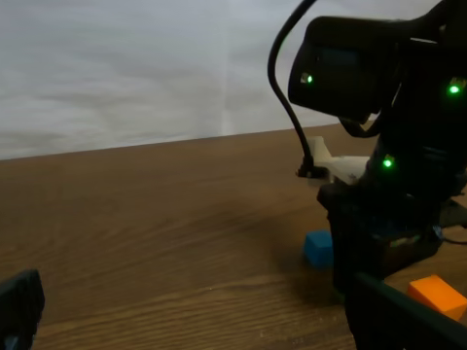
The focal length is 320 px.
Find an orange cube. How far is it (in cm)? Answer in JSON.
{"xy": [429, 291], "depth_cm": 18.6}
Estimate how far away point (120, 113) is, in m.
0.611
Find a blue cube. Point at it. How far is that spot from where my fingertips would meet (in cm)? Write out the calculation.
Where the fingertips would meet: pixel (191, 292), depth ≈ 9.6 cm
Blue cube: pixel (317, 247), depth ≈ 34.2 cm
Ahead = object depth − fingertip depth = 34.2 − 9.6 = 24.6 cm
Right of the fingertips ≈ 13.8 cm
Down from the fingertips ≈ 4.2 cm
Distance = √(ahead² + right² + down²) = √(24.6² + 13.8² + 4.2²) = 28.5 cm
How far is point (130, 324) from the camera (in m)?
0.288
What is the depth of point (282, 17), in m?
0.601
